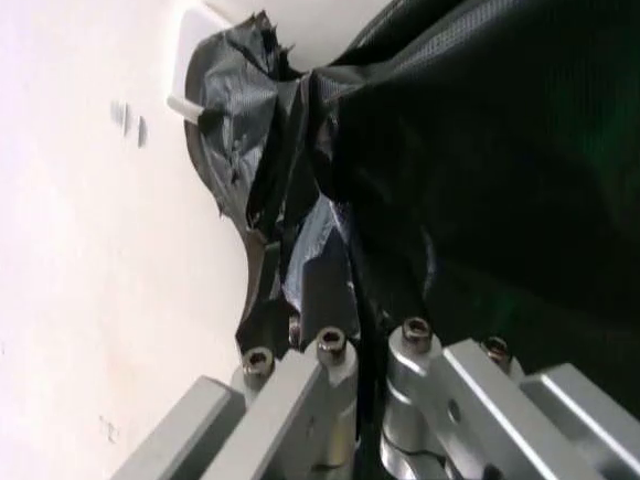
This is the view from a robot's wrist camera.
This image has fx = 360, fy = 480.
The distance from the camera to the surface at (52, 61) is 245 mm.
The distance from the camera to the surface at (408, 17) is 141 mm.
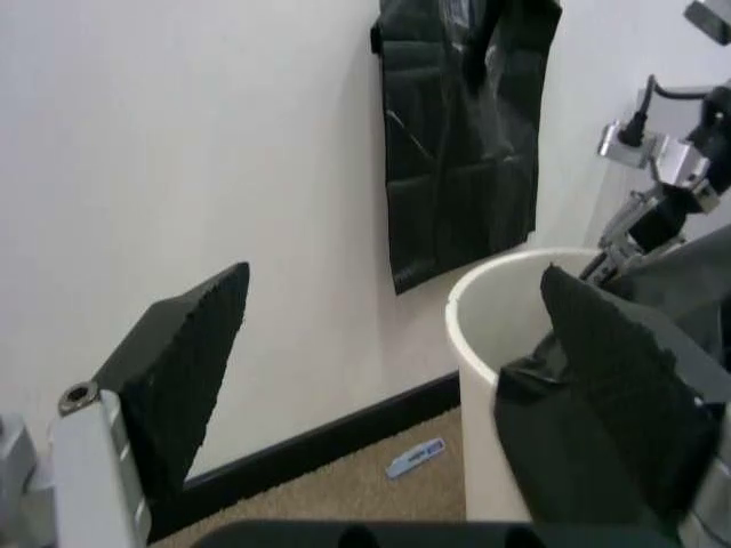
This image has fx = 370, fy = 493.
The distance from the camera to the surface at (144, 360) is 76 mm.
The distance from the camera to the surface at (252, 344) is 489 mm.
